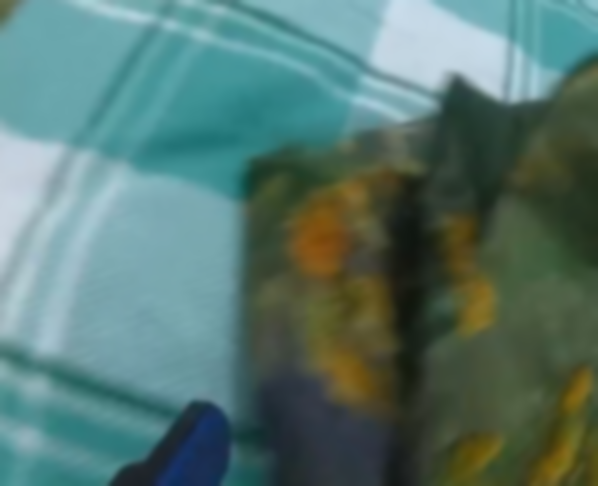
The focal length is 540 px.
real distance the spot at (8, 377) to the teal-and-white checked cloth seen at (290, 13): 185mm.
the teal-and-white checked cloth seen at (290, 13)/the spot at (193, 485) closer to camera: The spot at (193, 485).
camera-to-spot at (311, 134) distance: 204mm.
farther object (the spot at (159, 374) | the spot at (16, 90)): The spot at (16, 90).
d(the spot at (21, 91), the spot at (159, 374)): 119mm.
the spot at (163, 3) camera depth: 213mm.
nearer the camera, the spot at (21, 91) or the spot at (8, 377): The spot at (8, 377).
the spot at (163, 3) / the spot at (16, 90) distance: 74mm.
